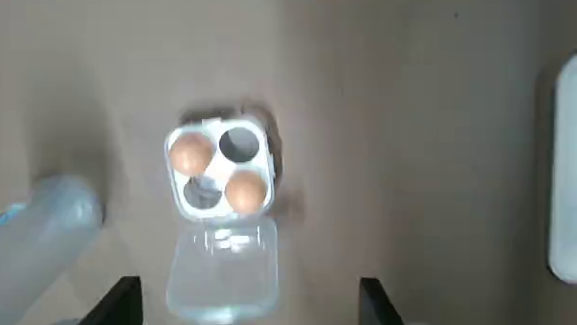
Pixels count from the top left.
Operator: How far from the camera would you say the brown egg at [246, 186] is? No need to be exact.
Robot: 374 mm
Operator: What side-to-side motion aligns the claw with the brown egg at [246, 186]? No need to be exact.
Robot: left 22 mm
